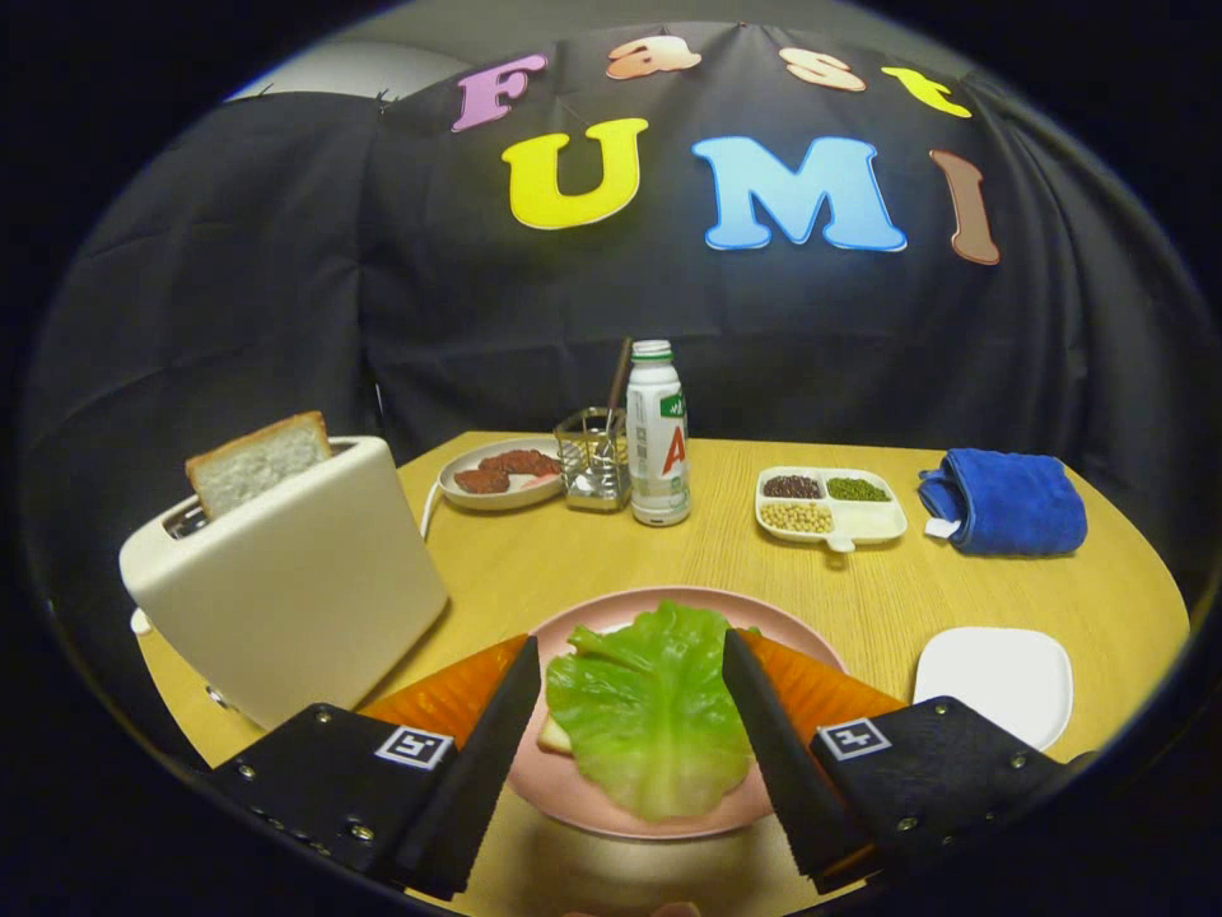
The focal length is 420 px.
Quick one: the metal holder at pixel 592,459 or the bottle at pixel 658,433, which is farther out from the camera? the metal holder
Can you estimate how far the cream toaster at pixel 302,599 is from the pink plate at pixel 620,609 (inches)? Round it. roughly 8 in
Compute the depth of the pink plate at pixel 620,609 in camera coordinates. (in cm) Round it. roughly 28 cm
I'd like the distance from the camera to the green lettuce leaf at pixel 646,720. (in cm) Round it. roughly 17 cm
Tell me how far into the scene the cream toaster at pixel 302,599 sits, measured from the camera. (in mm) roughly 173 mm
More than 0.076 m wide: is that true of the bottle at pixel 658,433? no
